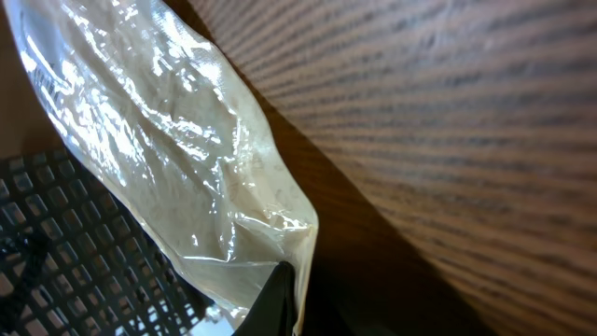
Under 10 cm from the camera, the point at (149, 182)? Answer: No
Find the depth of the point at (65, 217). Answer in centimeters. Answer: Approx. 39 cm
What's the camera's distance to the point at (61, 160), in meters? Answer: Approx. 0.39 m
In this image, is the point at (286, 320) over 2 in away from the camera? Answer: Yes
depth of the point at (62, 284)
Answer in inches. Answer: Approx. 15 in
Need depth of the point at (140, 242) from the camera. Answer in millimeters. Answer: Approx. 442 mm
